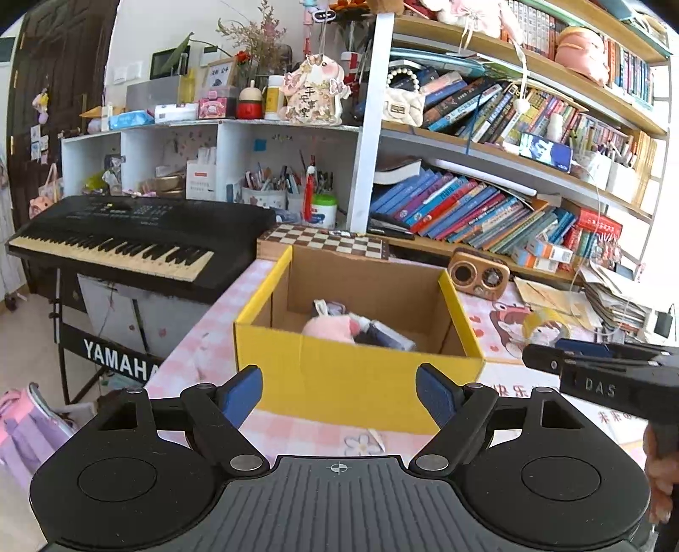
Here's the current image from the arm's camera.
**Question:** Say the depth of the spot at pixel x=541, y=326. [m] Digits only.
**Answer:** 0.490

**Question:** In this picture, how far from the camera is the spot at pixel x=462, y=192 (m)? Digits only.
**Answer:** 0.771

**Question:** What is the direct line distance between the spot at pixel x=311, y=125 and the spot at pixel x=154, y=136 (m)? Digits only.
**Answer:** 0.685

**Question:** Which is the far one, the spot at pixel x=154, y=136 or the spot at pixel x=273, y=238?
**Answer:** spot at pixel x=154, y=136

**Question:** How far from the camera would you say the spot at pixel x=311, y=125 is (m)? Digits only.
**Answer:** 0.659

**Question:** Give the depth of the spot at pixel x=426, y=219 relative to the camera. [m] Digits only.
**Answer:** 0.814

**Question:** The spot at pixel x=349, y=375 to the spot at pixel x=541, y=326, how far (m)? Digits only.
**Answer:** 0.409

